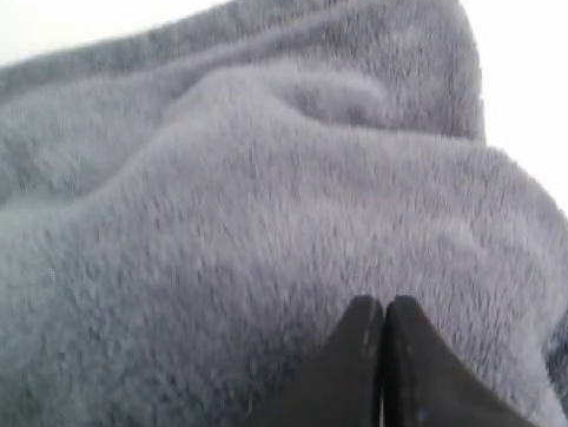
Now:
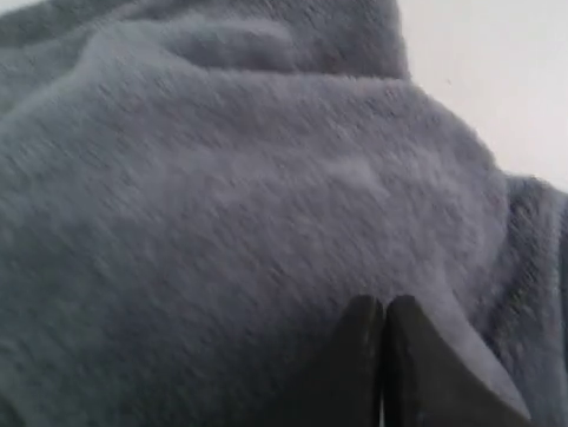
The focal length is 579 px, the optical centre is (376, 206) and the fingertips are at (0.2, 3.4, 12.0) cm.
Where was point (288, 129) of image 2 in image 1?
[394, 184]
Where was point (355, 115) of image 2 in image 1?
[451, 175]
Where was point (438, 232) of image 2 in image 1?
[530, 293]
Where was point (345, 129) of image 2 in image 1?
[443, 187]
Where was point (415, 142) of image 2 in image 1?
[505, 205]
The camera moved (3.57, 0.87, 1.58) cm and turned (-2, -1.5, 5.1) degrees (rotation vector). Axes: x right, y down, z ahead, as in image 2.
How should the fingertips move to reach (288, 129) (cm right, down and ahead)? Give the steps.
Match in image 1: (394, 184)
Lens distortion: small
Corrected for the turn = (394, 184) rotated by (2, 1.5, -5.1) degrees = (406, 162)
Parallax in x = 406 - 288 = 118 px
Pixels from centre = 406 - 376 = 30 px
Depth = (focal length · move right - pixels from centre · move ahead) / parallax = (579 · 3.57 - 30 · 1.58) / 118 = (2067.03 - 47.4) / 118 = 2019.63 / 118 = 17.1 cm
Right of the camera = (x - centre x) · depth / focal length = (288 - 376) · 17.1 / 579 = -2.6 cm
Down from the camera = (y - centre y) · depth / focal length = (129 - 206) · 17.1 / 579 = -2.3 cm
Offset = (right, down, depth) - fingertips = (-2.6, -2.3, 17.1) - (0.2, 3.4, 12.0) = (-2.8, -5.7, 5.1) cm
Between the fingers? no
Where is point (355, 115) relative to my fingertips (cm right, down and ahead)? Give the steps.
Match in image 1: (451, 175)
Lens distortion: small
Corrected for the turn = (451, 175) rotated by (2, 1.5, -5.1) degrees = (463, 147)
Parallax in x = 463 - 355 = 108 px
Pixels from centre = 463 - 376 = 87 px
Depth = (focal length · move right - pixels from centre · move ahead) / parallax = (579 · 3.57 - 87 · 1.58) / 108 = (2067.03 - 137.46) / 108 = 1929.57 / 108 = 17.9 cm
Right of the camera = (x - centre x) · depth / focal length = (355 - 376) · 17.9 / 579 = -0.6 cm
Down from the camera = (y - centre y) · depth / focal length = (115 - 206) · 17.9 / 579 = -2.8 cm
Offset = (right, down, depth) - fingertips = (-0.6, -2.8, 17.9) - (0.2, 3.4, 12.0) = (-0.8, -6.2, 5.9) cm
Between the fingers? no
